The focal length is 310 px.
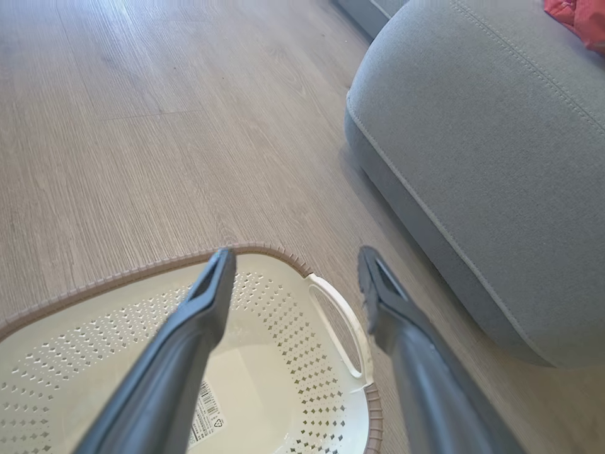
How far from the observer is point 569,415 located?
515 millimetres

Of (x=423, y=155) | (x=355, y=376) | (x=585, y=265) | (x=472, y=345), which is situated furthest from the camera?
(x=472, y=345)

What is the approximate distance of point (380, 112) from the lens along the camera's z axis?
1.611 feet

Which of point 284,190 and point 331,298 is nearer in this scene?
point 331,298

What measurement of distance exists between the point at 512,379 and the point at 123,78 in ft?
2.915

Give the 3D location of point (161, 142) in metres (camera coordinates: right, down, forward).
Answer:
(-0.246, -0.146, 0.527)

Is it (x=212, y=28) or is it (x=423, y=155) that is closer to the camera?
(x=423, y=155)

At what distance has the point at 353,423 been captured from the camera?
0.929 ft

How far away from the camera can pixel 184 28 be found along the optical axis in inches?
27.70

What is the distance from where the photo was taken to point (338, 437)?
0.964 feet

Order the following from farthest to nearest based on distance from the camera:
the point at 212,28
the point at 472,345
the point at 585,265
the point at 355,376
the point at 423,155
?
the point at 212,28
the point at 472,345
the point at 423,155
the point at 585,265
the point at 355,376

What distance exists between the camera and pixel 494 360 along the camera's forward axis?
1.725ft

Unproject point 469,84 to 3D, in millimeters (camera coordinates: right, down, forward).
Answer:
(212, -182, 378)

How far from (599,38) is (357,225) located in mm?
410

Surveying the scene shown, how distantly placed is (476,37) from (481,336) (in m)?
0.478

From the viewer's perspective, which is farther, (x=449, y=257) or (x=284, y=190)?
(x=284, y=190)

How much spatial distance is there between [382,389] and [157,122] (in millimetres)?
571

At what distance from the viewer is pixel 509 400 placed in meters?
0.495

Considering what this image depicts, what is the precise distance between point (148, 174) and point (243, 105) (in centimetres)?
26.0

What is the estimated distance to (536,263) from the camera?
14.95 inches

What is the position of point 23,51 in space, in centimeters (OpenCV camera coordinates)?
(-50.5, -31.7, 52.6)

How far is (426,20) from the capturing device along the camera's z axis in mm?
401

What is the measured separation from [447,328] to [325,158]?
1.294 ft
